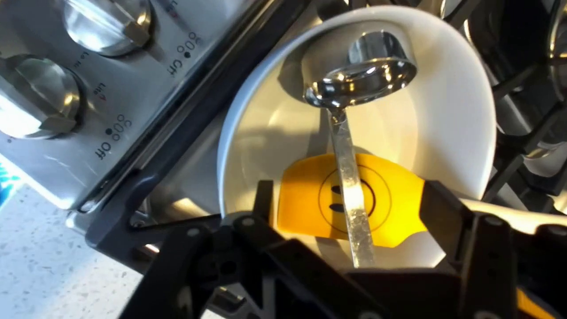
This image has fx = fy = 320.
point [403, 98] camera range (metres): 0.23
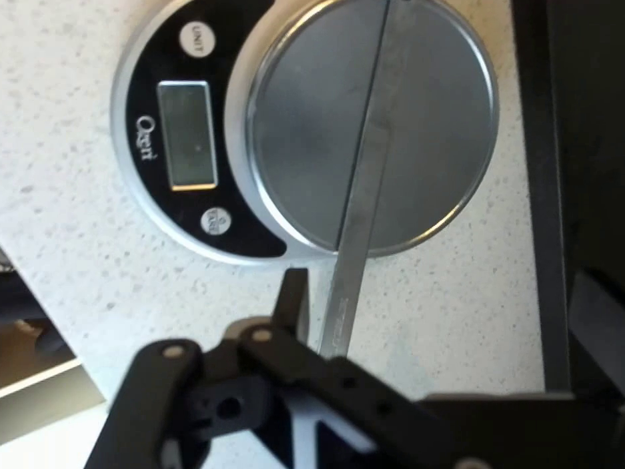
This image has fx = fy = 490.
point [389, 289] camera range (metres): 0.34
